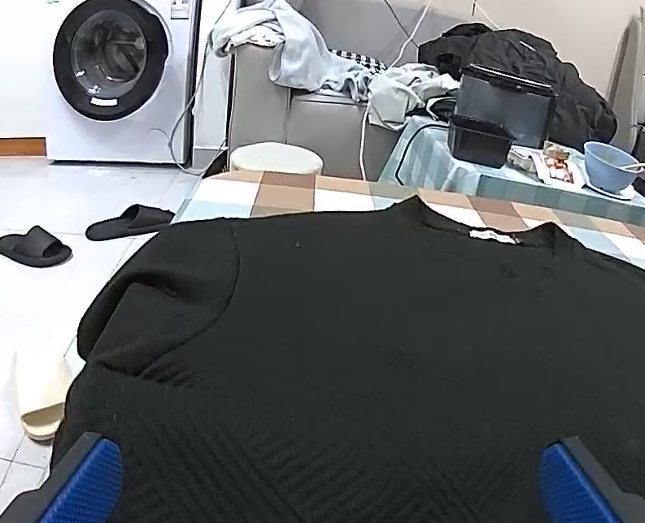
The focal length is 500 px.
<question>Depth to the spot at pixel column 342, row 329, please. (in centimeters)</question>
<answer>38.2 centimeters</answer>
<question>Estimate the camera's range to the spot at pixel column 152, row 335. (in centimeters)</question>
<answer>33.2 centimeters</answer>
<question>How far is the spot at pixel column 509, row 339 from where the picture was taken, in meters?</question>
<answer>0.404 meters</answer>
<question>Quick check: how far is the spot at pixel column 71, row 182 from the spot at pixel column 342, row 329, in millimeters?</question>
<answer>1700 millimeters</answer>
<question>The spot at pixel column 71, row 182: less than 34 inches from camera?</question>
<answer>Nope</answer>
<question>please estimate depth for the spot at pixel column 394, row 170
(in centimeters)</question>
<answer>149.3 centimeters</answer>
